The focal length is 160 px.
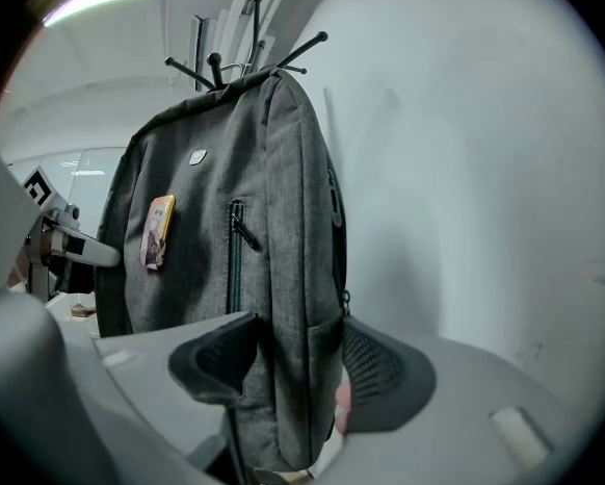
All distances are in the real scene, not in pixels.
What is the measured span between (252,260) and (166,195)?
122mm

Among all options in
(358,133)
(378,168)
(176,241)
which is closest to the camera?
(176,241)

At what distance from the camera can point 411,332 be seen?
0.183 metres

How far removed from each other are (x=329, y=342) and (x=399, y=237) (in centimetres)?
19.8

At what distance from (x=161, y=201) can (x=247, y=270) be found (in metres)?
0.124

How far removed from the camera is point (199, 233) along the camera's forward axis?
11.8 cm

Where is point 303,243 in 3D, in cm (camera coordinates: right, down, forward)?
(0.0, 0.0, 8.8)

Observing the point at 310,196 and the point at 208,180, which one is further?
the point at 208,180

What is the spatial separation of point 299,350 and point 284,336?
0.039ft

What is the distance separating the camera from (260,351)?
0.304ft

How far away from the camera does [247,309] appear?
101mm

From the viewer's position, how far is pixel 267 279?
101 millimetres

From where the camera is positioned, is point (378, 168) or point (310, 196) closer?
point (310, 196)

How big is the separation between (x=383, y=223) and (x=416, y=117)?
18.5cm

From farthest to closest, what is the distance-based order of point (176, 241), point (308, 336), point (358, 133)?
point (358, 133) > point (176, 241) > point (308, 336)

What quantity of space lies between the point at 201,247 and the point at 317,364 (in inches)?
4.74

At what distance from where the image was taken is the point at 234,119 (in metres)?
0.122

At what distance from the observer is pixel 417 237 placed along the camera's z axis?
7.56 inches

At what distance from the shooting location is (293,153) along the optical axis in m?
0.094

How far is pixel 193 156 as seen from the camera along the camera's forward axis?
0.129 meters

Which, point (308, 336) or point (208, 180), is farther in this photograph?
point (208, 180)

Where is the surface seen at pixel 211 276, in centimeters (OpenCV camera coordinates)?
(-7.1, 2.7, 11.2)

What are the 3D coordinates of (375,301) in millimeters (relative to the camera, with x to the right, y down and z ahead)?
(124, 100, 244)
